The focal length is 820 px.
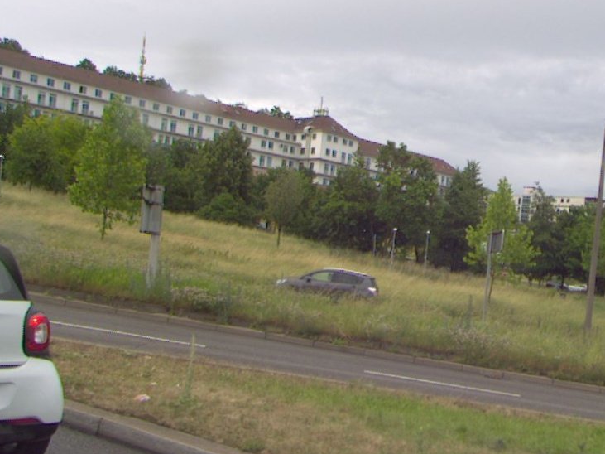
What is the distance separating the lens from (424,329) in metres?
19.8

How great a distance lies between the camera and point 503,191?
4376cm

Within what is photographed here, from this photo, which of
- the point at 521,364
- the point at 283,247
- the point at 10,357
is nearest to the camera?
the point at 10,357

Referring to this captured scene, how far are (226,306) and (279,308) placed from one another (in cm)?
124

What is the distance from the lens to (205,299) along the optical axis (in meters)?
20.0

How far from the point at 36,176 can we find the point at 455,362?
66.0 meters

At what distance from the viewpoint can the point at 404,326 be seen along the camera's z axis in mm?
19609

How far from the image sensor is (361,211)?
79.1 metres

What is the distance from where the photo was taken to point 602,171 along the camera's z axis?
39720mm

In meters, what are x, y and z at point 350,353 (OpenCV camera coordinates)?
(1.12, 2.81, 18.80)

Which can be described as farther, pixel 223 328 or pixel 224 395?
pixel 223 328

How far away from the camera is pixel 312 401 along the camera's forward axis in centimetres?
962

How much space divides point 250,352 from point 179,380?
612 centimetres

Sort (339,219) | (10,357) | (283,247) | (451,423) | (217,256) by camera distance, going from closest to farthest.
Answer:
(10,357) < (451,423) < (217,256) < (283,247) < (339,219)

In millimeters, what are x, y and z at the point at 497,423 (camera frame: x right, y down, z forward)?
(2335, 2269, 9469)

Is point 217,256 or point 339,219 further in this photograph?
point 339,219

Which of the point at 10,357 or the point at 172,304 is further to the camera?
the point at 172,304

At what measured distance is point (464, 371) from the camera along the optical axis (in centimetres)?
1847

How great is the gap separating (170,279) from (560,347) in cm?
1000

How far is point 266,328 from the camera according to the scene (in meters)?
19.6

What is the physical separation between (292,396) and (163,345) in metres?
5.93

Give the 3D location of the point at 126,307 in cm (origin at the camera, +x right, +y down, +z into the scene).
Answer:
(-403, 185, 2005)

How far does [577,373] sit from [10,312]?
16.0m
